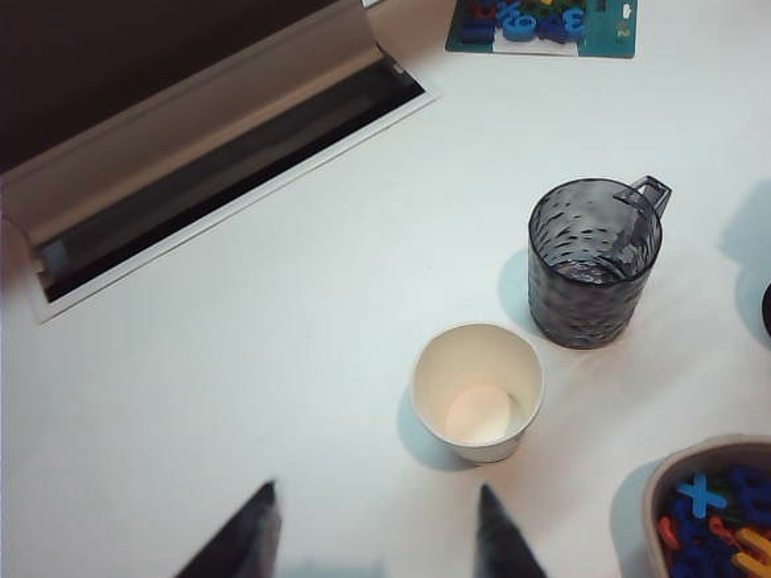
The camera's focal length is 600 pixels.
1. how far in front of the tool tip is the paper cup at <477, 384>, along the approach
253 millimetres.
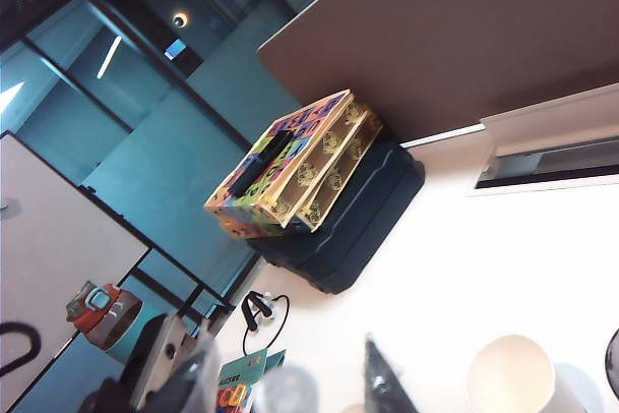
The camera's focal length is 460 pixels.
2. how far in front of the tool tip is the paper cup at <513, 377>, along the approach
180 millimetres.
